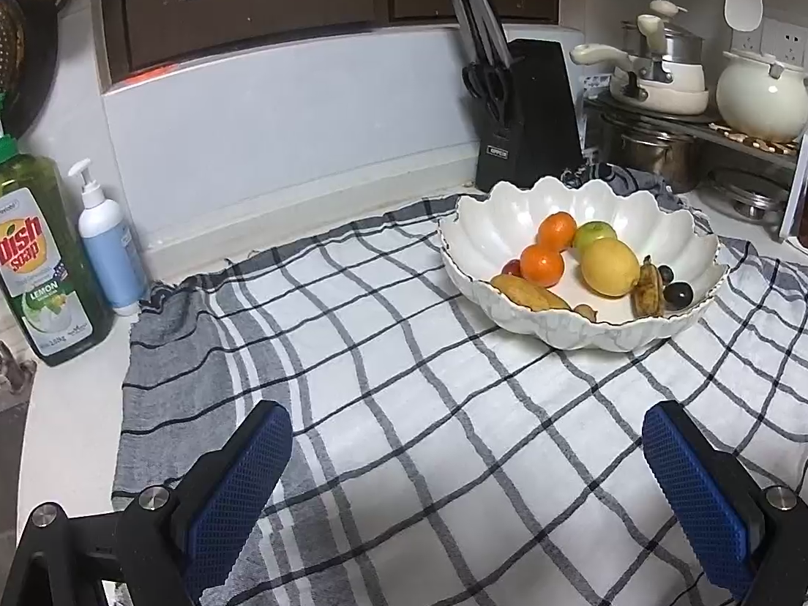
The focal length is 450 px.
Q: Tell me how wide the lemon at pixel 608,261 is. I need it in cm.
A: Somewhere near 5.9 centimeters.
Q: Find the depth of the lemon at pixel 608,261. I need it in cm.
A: Roughly 41.2 centimeters from the viewpoint.
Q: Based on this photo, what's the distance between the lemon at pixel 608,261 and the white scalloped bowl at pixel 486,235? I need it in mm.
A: The distance is about 146 millimeters.
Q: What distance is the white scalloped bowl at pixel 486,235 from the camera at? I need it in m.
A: That's 0.499 meters.
